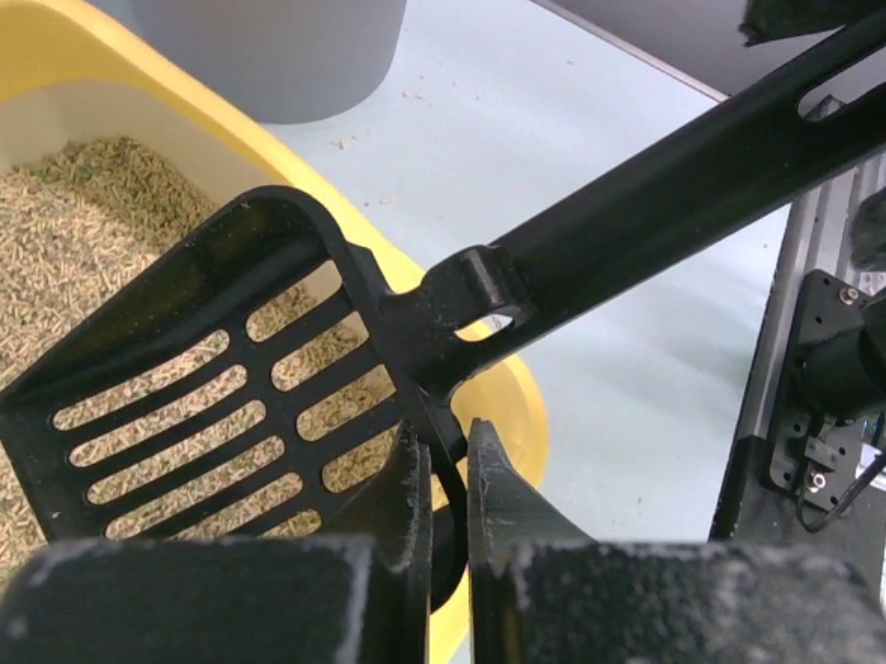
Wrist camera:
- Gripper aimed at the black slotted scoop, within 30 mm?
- no
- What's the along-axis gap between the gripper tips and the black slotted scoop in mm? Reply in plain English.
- It's 16 mm.
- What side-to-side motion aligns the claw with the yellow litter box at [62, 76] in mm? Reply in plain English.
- I'd say 207 mm to the left.
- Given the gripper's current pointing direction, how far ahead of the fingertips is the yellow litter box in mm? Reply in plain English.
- That'd be 231 mm.
